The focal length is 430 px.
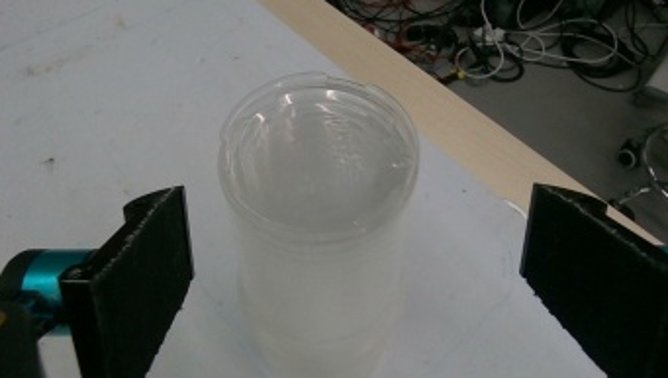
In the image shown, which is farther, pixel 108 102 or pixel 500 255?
pixel 108 102

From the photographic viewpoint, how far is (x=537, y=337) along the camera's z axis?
260 millimetres

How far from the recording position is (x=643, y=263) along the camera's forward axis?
7.1cm

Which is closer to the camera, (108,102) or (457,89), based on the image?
(108,102)

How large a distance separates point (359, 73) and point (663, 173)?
1065 millimetres

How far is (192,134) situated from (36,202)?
0.125 meters

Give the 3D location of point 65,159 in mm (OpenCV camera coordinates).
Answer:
(-213, -23, 325)

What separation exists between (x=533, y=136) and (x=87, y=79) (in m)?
1.143

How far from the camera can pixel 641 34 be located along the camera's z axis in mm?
1440

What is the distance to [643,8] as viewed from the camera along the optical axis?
1516 millimetres

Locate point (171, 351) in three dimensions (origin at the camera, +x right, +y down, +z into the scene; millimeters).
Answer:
(-97, 97, 249)

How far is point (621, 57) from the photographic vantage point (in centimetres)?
135.3

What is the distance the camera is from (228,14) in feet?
1.404

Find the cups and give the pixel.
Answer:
[318, 239]

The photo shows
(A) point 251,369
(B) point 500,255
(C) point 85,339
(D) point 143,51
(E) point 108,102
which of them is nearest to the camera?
(C) point 85,339

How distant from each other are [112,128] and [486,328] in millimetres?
318

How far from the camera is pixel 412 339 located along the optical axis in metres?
0.257

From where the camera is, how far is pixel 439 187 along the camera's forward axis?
316 millimetres
